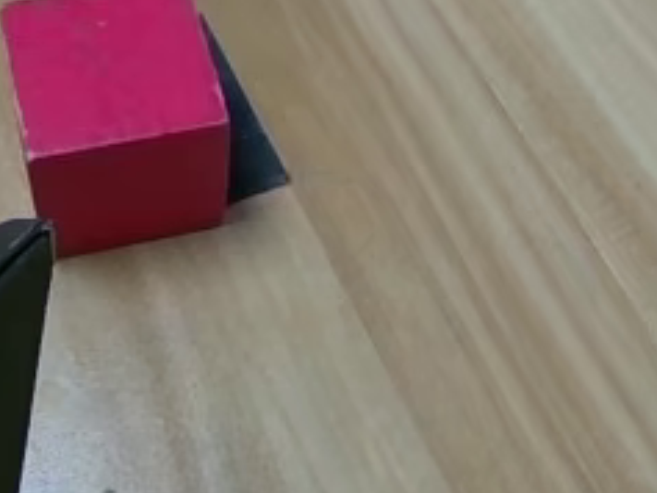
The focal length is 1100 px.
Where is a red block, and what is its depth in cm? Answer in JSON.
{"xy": [115, 78], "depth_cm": 21.3}
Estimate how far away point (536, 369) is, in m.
0.229
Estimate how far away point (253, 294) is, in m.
0.234
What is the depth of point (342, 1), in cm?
28.0
